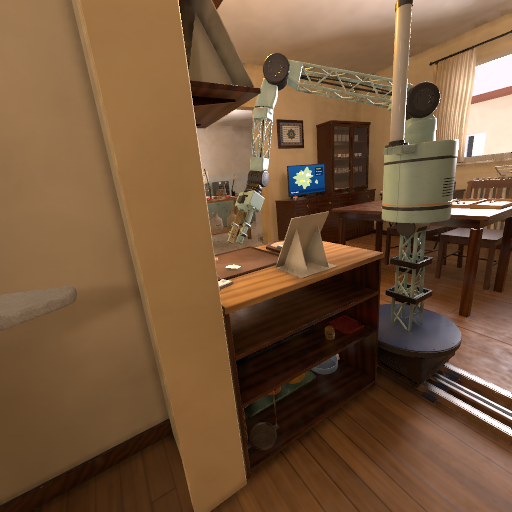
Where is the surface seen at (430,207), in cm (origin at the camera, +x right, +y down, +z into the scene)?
(76.4, -21.2, 112.7)

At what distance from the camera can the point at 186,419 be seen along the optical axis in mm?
784

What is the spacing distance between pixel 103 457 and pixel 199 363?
0.748 meters

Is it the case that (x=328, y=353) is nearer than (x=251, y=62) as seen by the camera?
Yes

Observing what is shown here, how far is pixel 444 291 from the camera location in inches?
91.45

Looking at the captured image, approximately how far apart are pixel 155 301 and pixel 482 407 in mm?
1532

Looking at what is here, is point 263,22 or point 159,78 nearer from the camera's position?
point 159,78

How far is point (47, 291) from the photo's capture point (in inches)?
25.95

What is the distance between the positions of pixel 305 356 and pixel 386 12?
11.091 feet

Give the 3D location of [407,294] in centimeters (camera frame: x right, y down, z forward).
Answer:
(79.9, 20.3, 135.7)

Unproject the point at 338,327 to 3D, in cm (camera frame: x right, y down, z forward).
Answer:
(41.9, 36.3, 130.7)

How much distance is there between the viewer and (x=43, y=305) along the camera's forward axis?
0.586m

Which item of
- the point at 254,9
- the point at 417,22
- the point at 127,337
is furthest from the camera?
the point at 417,22

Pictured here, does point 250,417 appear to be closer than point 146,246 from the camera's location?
No

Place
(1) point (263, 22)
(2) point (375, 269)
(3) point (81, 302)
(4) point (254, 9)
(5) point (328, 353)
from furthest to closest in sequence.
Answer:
(1) point (263, 22) → (4) point (254, 9) → (2) point (375, 269) → (5) point (328, 353) → (3) point (81, 302)

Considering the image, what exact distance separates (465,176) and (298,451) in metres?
3.962

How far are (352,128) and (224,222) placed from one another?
362.8 centimetres

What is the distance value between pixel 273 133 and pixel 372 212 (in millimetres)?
2167

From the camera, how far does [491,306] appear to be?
2.013 metres

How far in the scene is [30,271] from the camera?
0.839 metres

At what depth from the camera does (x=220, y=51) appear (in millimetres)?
754

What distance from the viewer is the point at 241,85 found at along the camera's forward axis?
78.9cm

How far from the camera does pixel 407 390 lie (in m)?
1.326
